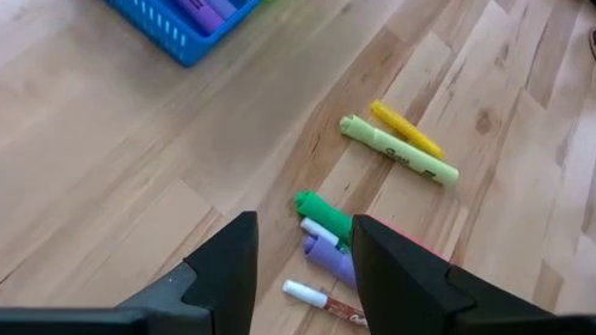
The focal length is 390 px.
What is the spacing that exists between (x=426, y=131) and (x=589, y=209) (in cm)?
23.4

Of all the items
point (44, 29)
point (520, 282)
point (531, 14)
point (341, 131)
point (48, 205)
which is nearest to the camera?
point (48, 205)

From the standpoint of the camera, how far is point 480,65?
18.45 inches

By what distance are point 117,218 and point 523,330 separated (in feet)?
0.81

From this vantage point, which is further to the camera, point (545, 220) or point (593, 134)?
point (593, 134)

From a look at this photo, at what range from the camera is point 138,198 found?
0.839ft

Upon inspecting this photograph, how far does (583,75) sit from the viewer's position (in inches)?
22.13

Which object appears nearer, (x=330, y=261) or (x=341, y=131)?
(x=330, y=261)

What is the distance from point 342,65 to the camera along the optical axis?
0.38 metres

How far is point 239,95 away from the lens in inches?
12.45

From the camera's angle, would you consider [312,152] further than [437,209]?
No

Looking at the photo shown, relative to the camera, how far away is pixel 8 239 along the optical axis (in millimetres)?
216

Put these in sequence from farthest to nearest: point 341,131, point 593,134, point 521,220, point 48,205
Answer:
1. point 593,134
2. point 521,220
3. point 341,131
4. point 48,205

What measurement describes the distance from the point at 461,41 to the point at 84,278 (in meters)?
0.46

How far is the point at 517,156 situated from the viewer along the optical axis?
0.44 m

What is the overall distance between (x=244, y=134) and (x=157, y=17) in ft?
0.34

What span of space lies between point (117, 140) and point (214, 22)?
12.3 cm

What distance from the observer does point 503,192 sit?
0.41 meters

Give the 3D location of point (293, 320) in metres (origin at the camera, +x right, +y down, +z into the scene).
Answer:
(-0.003, 0.107, 0.273)

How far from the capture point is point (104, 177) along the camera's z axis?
0.25 metres

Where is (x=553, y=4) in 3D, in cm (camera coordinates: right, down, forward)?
(38.5, -24.7, 60.0)

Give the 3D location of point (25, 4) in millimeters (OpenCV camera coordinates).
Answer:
(-196, -118, 266)

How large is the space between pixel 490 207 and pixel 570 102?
0.25m
